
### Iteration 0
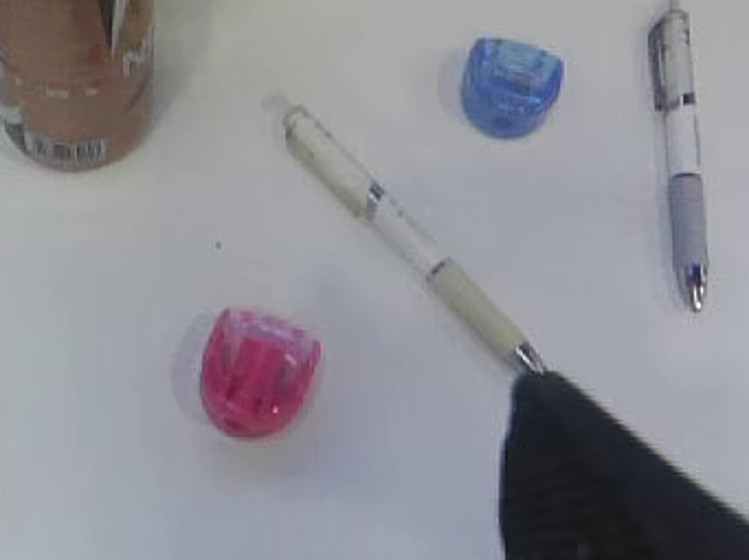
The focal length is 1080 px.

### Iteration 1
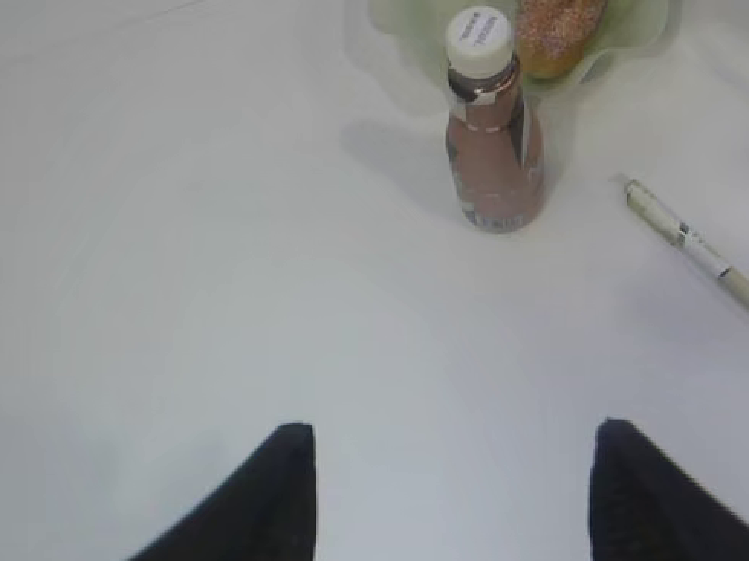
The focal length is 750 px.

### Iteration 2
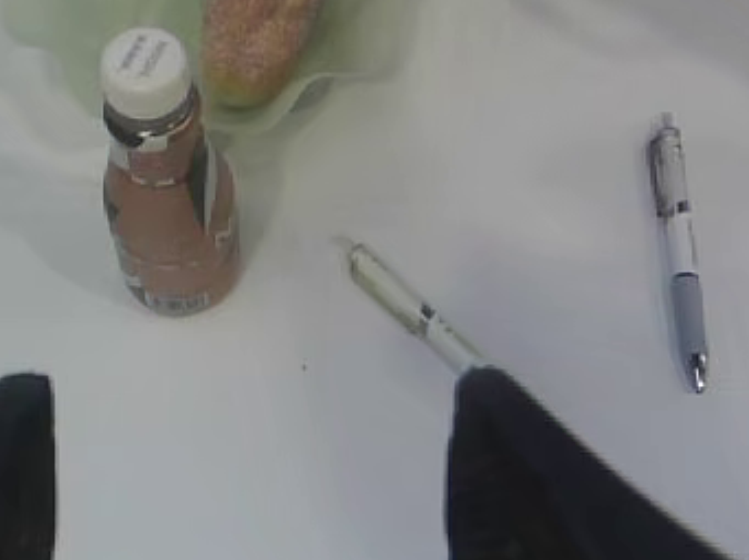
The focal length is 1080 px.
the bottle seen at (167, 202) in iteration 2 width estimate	5.1 centimetres
